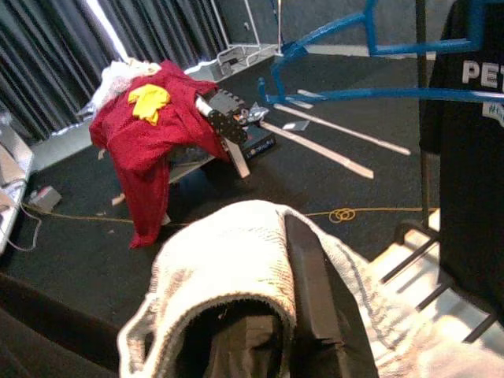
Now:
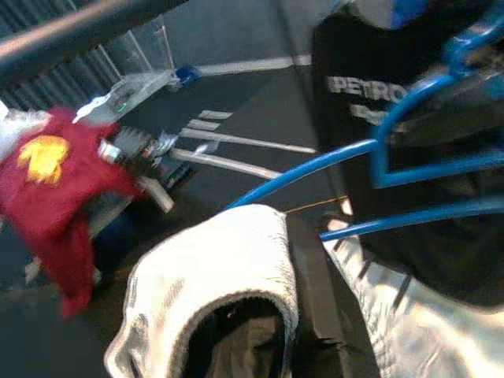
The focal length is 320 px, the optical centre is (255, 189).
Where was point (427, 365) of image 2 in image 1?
out of view
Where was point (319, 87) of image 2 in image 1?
[440, 76]
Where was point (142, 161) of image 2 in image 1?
[230, 125]
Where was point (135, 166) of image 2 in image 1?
[222, 128]
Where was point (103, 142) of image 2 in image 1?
[199, 99]
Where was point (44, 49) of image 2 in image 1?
moved
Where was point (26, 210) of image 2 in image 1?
[122, 146]
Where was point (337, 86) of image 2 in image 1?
[465, 75]
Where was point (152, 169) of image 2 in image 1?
[236, 135]
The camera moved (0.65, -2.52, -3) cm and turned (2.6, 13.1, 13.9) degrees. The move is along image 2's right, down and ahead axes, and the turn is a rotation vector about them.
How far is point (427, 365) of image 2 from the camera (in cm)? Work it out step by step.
In image 1: out of view, so can't triangulate
Depth by eye ≈ 80.0 cm
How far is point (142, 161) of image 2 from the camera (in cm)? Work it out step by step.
In image 1: (230, 125)
Lens distortion: small
With the camera's turn undone = (230, 125) rotated by (-2.6, -13.1, -13.9) degrees = (141, 154)
Shift in y = 154 − 161 = -7 px, too small to triangulate
Depth by eye ≈ 115.1 cm
